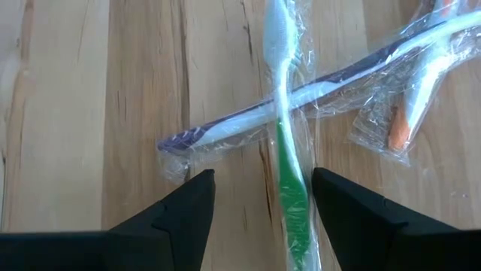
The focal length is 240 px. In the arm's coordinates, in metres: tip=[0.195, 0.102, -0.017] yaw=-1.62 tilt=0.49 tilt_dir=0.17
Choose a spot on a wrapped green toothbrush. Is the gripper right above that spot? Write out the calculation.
Wrapped green toothbrush: pixel (287, 150)
Where the gripper would land: (269, 176)
Offset right in the image: about 0.007 m
Offset up in the image: about 0.010 m
Image right, in the arm's axes = (cos(yaw), sin(yaw)) = (cos(-1.62), sin(-1.62)) = (-0.049, -0.999)
Image up, in the arm's axes = (-sin(yaw), cos(yaw)) = (0.999, -0.049)
Move = offset right * image right + offset up * image up = 0.007 * (-0.049, -0.999) + 0.010 * (0.999, -0.049) = (0.010, -0.007) m
Goal = tip + move = (0.195, 0.102) + (0.010, -0.007) = (0.205, 0.095) m
Length of the move = sqrt(0.010^2 + (-0.007)^2) = 0.012 m
Lined up (within 0.02 m)? 0.012 < 0.02, so yes
